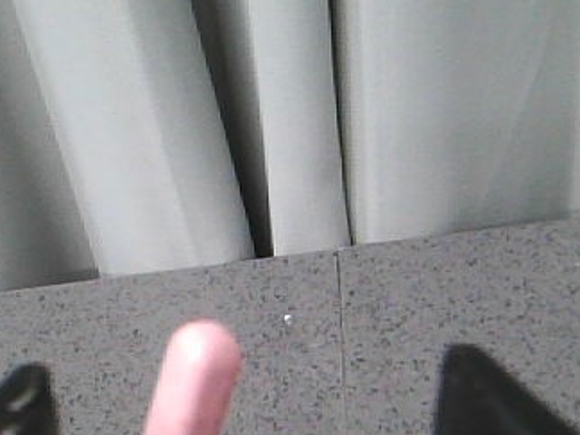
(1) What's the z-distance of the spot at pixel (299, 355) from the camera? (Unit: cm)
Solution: 40.2 centimeters
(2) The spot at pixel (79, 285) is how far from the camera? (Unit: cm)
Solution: 47.0 centimeters
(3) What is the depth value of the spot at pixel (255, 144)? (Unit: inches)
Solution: 17.3 inches
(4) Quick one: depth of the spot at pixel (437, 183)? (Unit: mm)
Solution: 446 millimeters
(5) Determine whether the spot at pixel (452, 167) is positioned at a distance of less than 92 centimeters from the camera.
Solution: yes
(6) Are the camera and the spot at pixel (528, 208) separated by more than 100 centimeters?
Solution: no
